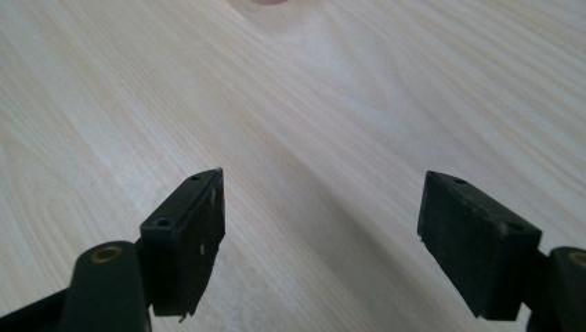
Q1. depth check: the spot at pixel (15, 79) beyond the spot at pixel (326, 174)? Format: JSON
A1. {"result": true}

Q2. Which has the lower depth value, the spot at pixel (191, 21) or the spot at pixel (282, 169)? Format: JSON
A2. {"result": "spot at pixel (282, 169)"}

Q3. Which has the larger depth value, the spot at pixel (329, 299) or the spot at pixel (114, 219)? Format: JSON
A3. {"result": "spot at pixel (114, 219)"}

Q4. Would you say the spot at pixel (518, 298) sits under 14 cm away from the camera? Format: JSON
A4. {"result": true}

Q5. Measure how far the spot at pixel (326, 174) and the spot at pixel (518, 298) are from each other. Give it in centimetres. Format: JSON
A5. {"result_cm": 9.5}

